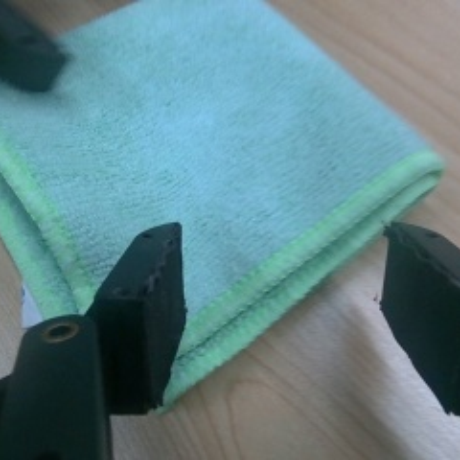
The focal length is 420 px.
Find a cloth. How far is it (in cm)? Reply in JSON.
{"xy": [209, 135], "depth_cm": 13.1}
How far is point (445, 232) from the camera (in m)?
0.138
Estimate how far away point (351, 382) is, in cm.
12.1
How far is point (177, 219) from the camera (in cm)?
11.3
